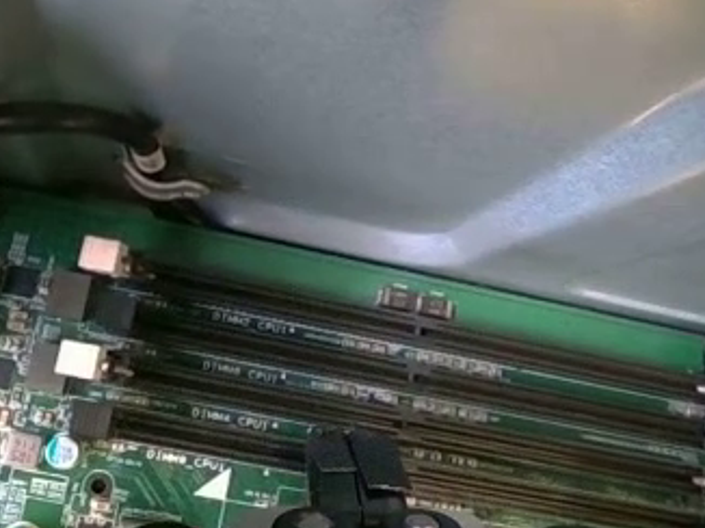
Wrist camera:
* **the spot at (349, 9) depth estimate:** 3.7 inches
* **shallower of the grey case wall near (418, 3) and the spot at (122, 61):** the grey case wall near (418, 3)
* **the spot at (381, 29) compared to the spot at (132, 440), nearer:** the spot at (381, 29)
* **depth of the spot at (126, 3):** 3.9 inches
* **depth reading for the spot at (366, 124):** 5.0 inches
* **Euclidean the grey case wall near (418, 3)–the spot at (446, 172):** 2.2 inches
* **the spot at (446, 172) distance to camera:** 5.6 inches
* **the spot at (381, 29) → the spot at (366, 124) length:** 1.2 inches
